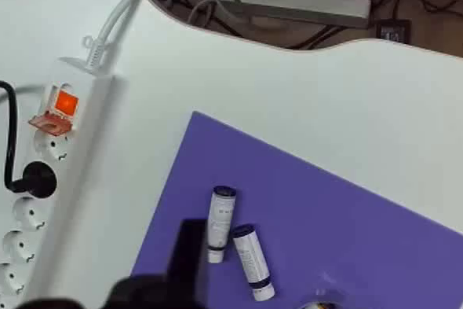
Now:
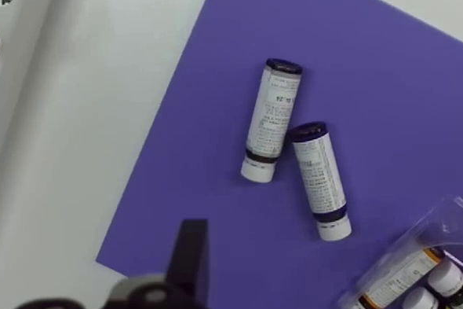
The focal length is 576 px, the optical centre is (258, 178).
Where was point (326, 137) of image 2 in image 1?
[252, 234]
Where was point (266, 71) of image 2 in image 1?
[213, 195]
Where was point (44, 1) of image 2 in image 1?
[83, 154]
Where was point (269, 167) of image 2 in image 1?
[219, 253]
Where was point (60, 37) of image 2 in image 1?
[93, 174]
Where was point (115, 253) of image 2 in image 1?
out of view
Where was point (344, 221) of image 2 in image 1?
[269, 288]
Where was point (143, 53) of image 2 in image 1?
[142, 183]
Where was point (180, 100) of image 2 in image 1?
[165, 211]
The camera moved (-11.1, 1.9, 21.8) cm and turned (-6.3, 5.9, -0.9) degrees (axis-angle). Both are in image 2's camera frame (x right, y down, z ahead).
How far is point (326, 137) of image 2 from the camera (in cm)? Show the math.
In image 1: (252, 234)
Lens distortion: small
Without the rotation = (252, 234) rotated by (6.3, -5.9, 0.9) degrees = (192, 170)
Parallax in x = 192 − 326 = -134 px
Pixels from centre = 192 − 258 = -66 px
Depth = (focal length × move right − pixels from centre × move ahead) ÷ parallax = (576 × (-11.1) − (-66) × 21.8) ÷ (-134) = (-6393.6 − (-1438.8)) ÷ (-134) = -4954.8 ÷ (-134) = 37.0 cm
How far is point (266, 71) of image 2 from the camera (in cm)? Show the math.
In image 1: (213, 195)
Lens distortion: small
Without the rotation = (213, 195) rotated by (6.3, -5.9, 0.9) degrees = (153, 130)
Parallax in x = 153 − 266 = -113 px
Pixels from centre = 153 − 258 = -105 px
Depth = (focal length × move right − pixels from centre × move ahead) ÷ parallax = (576 × (-11.1) − (-105) × 21.8) ÷ (-113) = (-6393.6 − (-2289)) ÷ (-113) = -4104.6 ÷ (-113) = 36.3 cm
